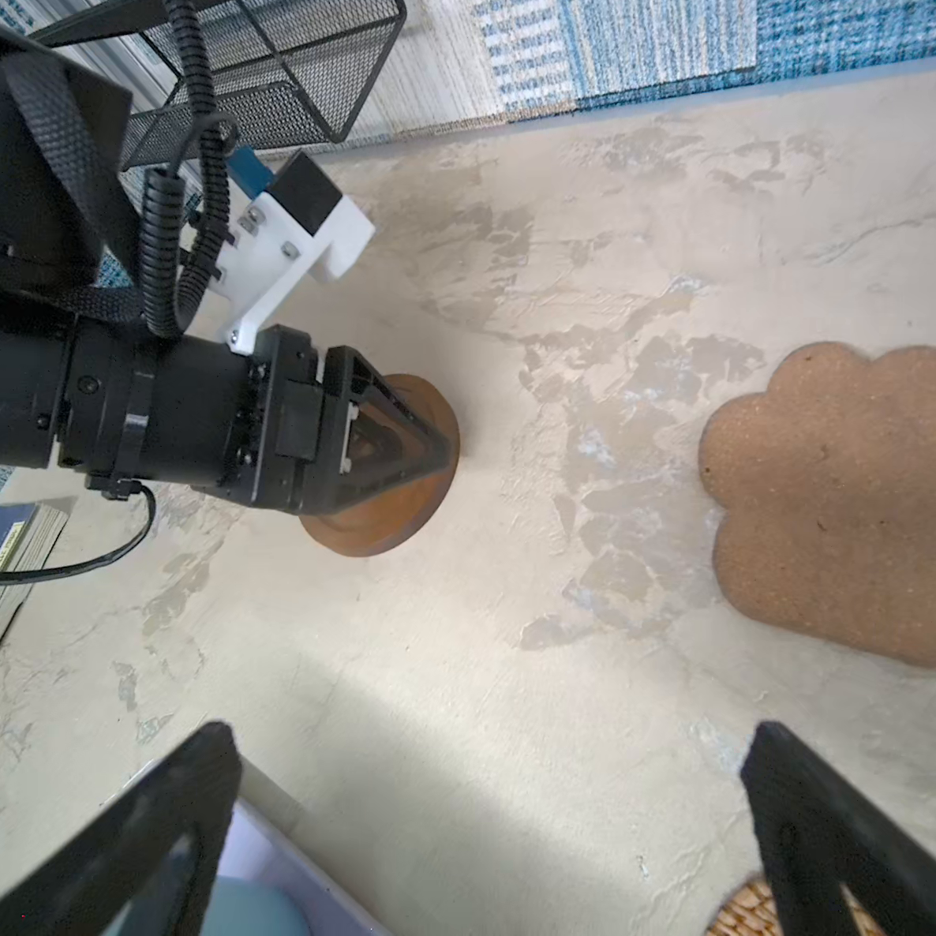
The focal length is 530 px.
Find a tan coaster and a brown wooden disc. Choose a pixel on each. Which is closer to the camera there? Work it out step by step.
Tan coaster: at (876, 487), depth ≈ 20.7 cm
Brown wooden disc: at (366, 529), depth ≈ 29.5 cm
Depths: 20.7 < 29.5
Closer: tan coaster
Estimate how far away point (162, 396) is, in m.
0.192
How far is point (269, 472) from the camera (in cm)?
19.7
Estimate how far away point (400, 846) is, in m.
0.226
